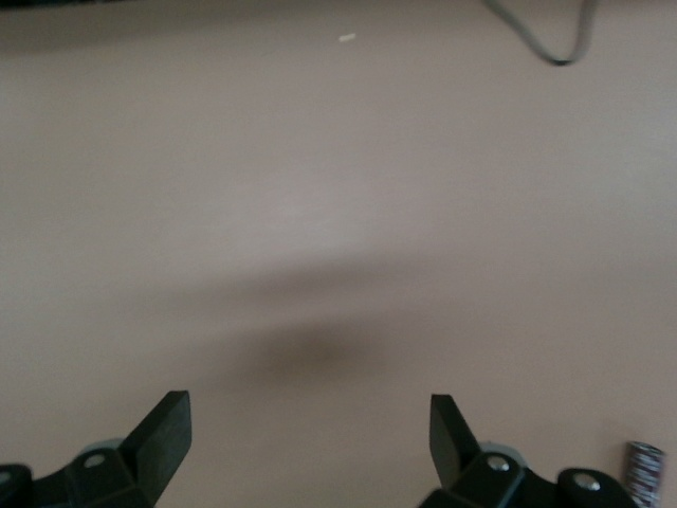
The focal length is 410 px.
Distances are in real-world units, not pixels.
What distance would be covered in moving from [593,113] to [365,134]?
24.8 centimetres

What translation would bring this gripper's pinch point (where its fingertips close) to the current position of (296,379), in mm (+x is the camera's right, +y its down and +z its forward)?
(-35, 67, 255)

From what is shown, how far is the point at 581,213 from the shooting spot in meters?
0.437

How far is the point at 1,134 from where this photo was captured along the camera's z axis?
387mm

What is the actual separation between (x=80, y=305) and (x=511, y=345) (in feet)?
1.450

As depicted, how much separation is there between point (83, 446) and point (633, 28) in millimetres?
714

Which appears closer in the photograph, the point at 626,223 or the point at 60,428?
the point at 60,428

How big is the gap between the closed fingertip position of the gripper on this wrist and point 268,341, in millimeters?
261

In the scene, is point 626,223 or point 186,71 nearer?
point 186,71

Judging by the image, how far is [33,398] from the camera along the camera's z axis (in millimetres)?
398

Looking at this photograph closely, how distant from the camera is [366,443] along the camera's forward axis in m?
0.427

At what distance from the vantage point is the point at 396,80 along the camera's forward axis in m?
0.415

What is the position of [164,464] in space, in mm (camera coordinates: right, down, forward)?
(-55, 65, 127)

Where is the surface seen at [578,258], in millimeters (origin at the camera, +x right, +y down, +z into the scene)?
(256, 3, 439)

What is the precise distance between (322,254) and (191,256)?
0.129 m

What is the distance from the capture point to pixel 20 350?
0.395 m

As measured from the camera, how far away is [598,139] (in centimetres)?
43.6

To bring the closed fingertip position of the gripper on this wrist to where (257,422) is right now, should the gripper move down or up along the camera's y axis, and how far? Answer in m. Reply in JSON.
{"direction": "down", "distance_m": 0.111}

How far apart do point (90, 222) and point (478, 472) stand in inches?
16.35

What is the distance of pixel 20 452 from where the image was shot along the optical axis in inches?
15.69

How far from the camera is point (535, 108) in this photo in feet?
1.406

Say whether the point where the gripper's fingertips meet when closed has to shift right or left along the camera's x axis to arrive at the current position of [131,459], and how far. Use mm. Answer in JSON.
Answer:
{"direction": "left", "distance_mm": 48}

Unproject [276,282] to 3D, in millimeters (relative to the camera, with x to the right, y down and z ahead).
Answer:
(-65, 27, 414)

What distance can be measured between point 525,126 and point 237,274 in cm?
33.6
